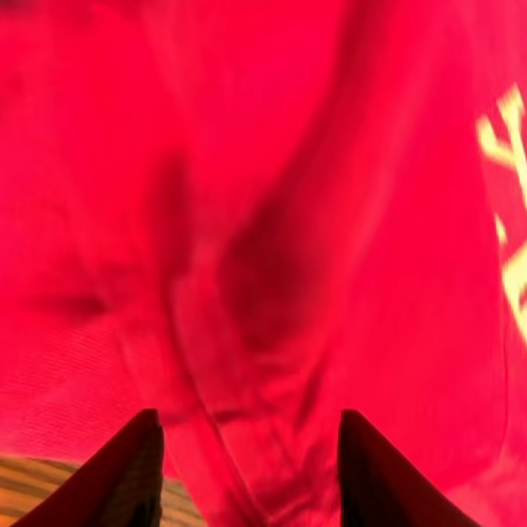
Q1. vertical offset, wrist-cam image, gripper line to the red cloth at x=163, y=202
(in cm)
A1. 4 centimeters up.

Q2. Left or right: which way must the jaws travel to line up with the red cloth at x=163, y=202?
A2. Left.

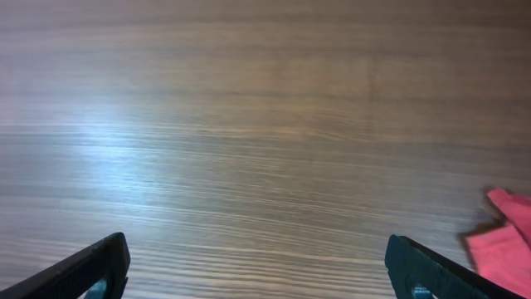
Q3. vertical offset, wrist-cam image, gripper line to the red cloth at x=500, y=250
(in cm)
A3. 12 centimeters down.

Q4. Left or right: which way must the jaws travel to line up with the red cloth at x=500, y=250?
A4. Right.

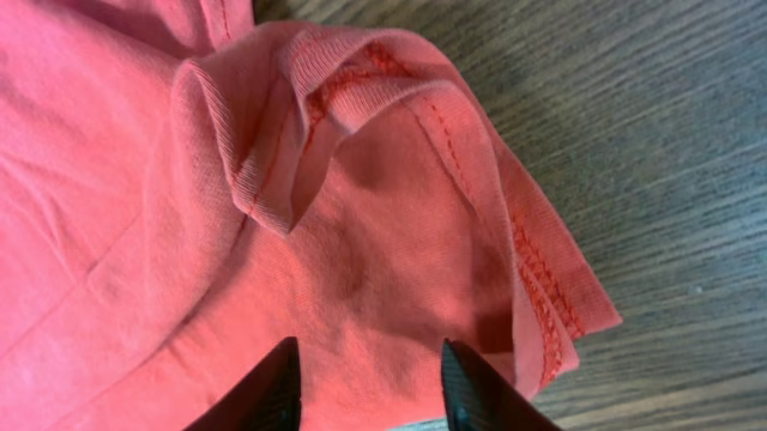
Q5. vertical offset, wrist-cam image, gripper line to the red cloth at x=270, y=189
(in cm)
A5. 4 centimeters up.

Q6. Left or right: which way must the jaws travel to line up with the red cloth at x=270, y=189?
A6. Left.

